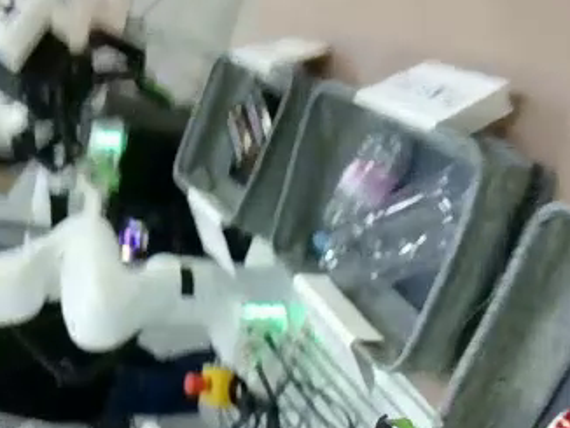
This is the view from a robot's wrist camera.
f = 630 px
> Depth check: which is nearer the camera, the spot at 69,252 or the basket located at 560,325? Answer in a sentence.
Between the spot at 69,252 and the basket located at 560,325, the one more in the foreground is the basket located at 560,325.
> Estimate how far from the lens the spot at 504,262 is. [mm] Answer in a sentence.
The camera depth at the spot at 504,262 is 555 mm.
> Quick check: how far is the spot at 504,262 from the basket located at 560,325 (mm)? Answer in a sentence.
The estimated distance from the basket located at 560,325 to the spot at 504,262 is 86 mm.
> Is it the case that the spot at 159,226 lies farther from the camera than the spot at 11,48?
yes
